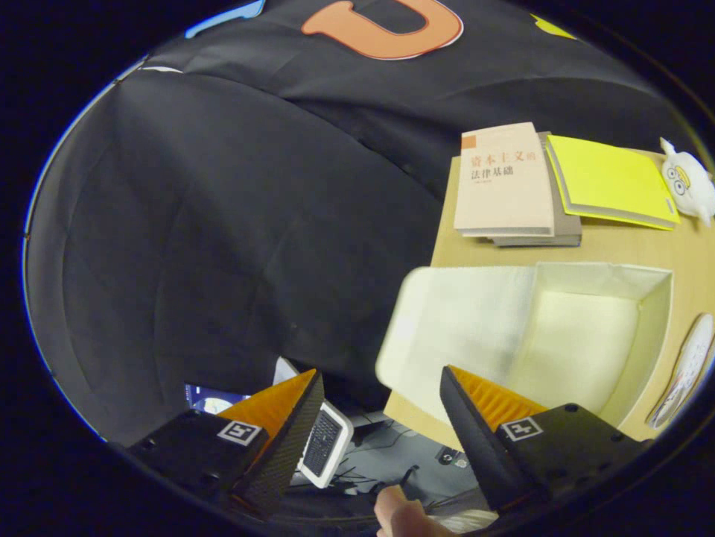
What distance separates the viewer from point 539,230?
277 mm

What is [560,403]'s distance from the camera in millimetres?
208

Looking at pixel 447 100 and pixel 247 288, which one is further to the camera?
pixel 247 288

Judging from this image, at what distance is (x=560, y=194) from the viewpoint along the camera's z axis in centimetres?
26.8

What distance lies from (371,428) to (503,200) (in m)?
1.332

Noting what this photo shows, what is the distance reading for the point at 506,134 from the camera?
342 millimetres

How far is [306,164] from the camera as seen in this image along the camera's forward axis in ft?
2.073

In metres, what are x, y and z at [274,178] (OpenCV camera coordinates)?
(-0.242, -0.292, 0.612)

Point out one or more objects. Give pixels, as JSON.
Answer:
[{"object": "storage box", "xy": [587, 335]}, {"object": "yellow booklet", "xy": [613, 179]}, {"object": "worktop", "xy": [687, 250]}]

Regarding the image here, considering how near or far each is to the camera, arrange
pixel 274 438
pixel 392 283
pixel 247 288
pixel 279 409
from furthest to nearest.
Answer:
pixel 392 283 > pixel 247 288 > pixel 279 409 > pixel 274 438

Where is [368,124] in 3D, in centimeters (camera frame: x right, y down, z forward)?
(1.8, -48.0, 57.5)

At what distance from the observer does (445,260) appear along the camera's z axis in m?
0.509

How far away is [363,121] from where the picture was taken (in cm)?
56.5

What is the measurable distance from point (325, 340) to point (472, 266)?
0.645 meters

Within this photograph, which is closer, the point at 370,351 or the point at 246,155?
the point at 246,155

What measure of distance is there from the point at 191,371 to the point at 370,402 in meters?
0.917

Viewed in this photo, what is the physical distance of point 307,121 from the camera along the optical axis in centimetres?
55.9

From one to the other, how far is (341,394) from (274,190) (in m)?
1.028
